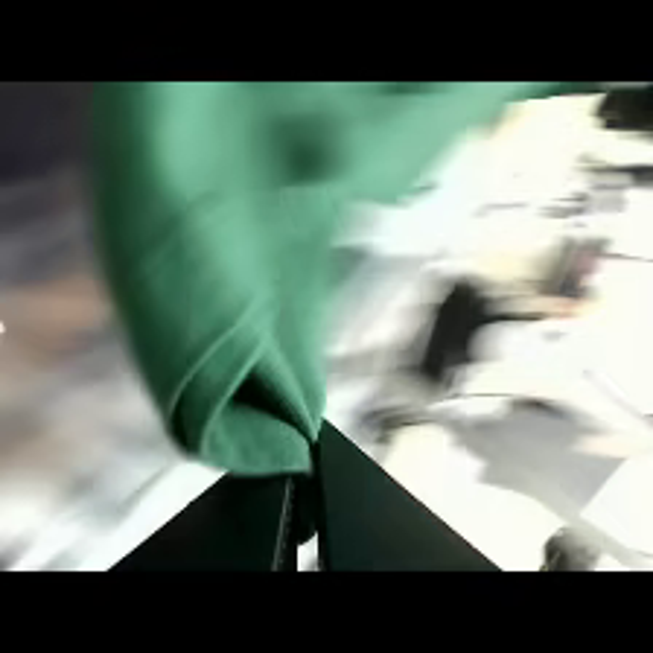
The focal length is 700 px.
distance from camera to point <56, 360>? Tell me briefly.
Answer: The camera's distance to point <56, 360> comes out to 300 mm.
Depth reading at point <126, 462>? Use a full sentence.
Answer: Relative to the camera, point <126, 462> sits at a depth of 385 mm.
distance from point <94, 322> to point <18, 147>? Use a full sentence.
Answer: Taking depth into account, point <94, 322> and point <18, 147> are 94 mm apart.
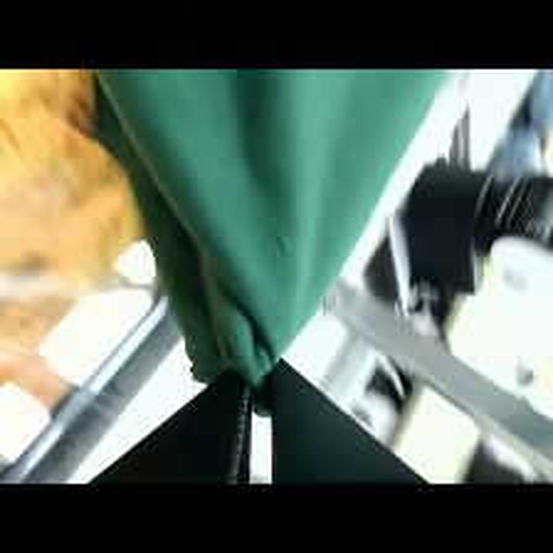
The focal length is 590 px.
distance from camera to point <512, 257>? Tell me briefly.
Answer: The camera's distance to point <512, 257> comes out to 570 mm.
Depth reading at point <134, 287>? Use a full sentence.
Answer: Relative to the camera, point <134, 287> sits at a depth of 390 mm.
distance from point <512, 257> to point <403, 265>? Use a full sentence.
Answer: Taking depth into account, point <512, 257> and point <403, 265> are 111 mm apart.
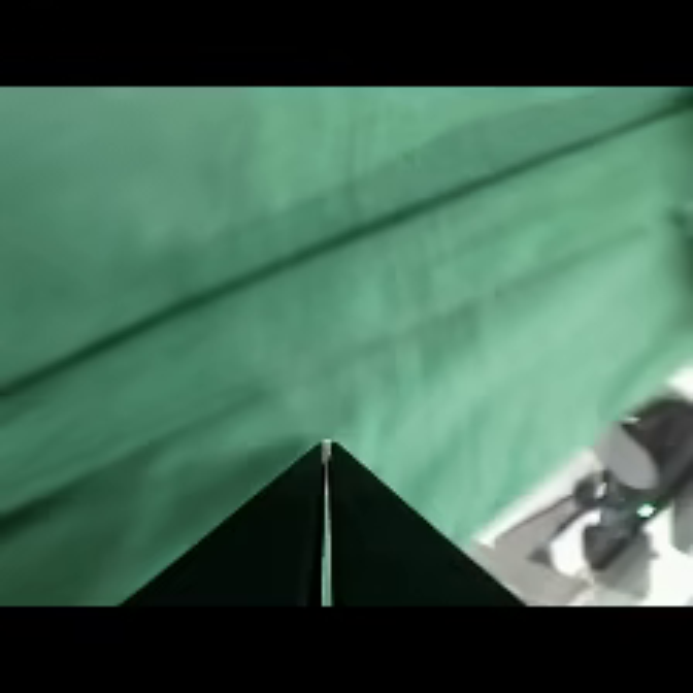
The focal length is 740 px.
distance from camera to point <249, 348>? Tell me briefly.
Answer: The camera's distance to point <249, 348> comes out to 216 mm.
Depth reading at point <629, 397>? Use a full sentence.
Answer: Relative to the camera, point <629, 397> sits at a depth of 356 mm.
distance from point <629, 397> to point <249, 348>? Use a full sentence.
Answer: Taking depth into account, point <629, 397> and point <249, 348> are 220 mm apart.
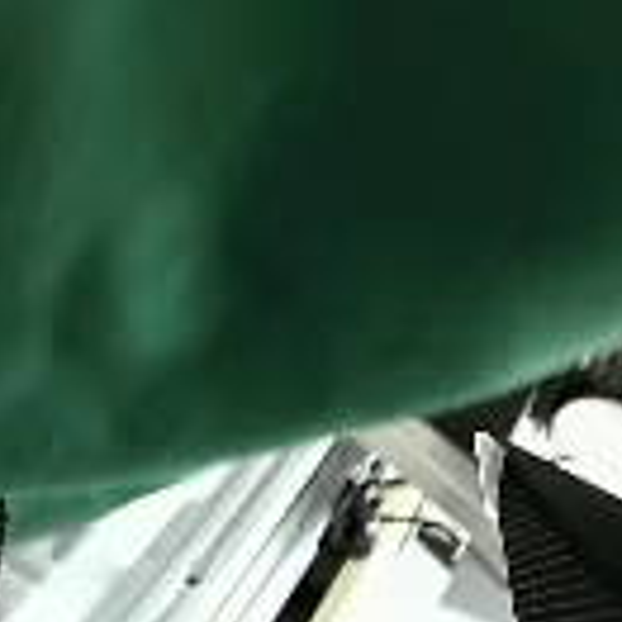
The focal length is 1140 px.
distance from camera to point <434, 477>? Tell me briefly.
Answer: The camera's distance to point <434, 477> comes out to 500 mm.
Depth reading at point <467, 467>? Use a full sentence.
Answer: Relative to the camera, point <467, 467> sits at a depth of 520 mm.
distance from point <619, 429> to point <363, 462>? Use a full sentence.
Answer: Taking depth into account, point <619, 429> and point <363, 462> are 148 mm apart.
